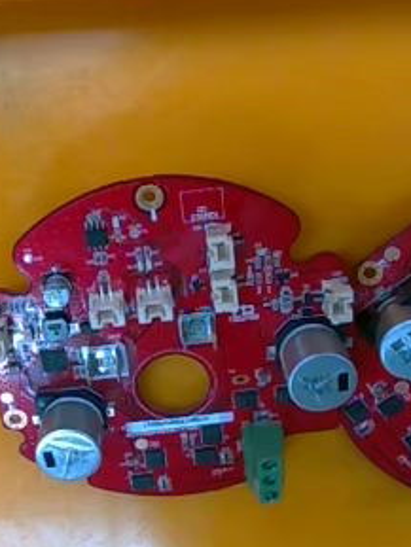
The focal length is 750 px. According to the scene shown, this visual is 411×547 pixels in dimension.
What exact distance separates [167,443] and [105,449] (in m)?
0.017

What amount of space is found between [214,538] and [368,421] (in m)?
0.056

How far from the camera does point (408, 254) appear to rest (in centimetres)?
18.1

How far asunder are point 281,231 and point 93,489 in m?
0.090

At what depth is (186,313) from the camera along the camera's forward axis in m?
0.176

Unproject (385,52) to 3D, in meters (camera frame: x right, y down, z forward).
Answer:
(0.040, -0.049, 0.174)

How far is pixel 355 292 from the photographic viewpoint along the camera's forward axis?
0.606 ft

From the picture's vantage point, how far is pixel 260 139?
0.178 meters

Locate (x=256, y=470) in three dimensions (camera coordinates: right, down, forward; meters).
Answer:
(0.013, 0.050, 0.184)

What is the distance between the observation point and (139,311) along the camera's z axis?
16.8 cm

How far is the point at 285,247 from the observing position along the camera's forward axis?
172 millimetres

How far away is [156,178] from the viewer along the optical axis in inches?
6.45

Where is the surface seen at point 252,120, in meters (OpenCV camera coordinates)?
(0.011, -0.035, 0.176)

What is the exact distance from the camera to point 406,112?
178 millimetres

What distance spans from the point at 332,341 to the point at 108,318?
0.169ft

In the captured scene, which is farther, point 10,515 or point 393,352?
point 10,515

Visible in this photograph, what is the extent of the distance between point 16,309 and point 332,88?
0.089 metres

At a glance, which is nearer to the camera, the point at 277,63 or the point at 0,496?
the point at 277,63

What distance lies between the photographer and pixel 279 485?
18.6 centimetres

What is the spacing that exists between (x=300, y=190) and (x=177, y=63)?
4.1 centimetres

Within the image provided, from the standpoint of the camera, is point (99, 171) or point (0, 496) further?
point (0, 496)
